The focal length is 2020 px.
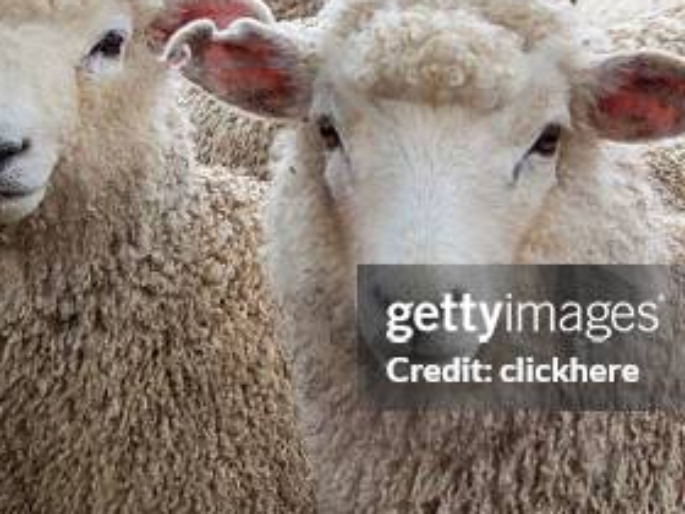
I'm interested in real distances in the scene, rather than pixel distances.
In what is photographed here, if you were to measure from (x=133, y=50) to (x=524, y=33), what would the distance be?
849 mm

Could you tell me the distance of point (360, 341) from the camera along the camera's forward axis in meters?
2.80

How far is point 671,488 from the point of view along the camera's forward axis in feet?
9.01

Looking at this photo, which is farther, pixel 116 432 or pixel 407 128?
pixel 116 432

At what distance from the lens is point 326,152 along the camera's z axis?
278 cm

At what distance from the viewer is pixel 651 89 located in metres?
2.70

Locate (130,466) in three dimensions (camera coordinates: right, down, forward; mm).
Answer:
(-345, 341, 3295)

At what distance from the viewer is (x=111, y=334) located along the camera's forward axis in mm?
3329

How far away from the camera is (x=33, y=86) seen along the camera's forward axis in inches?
122

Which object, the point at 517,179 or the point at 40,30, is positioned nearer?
the point at 517,179

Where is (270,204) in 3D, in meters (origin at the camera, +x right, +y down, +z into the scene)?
(-0.10, -0.08, 2.94)

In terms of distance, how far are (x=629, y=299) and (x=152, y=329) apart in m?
0.92

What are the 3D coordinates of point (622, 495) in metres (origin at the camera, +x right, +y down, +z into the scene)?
(0.37, 0.32, 2.74)

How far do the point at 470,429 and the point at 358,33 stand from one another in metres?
0.56

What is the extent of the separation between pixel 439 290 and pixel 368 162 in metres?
0.23

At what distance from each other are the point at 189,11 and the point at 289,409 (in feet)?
2.27

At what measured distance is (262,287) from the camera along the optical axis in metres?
3.47

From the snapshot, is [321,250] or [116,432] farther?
[116,432]

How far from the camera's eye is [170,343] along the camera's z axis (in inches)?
133

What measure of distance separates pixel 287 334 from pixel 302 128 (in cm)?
31

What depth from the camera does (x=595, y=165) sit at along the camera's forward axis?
2.75 meters
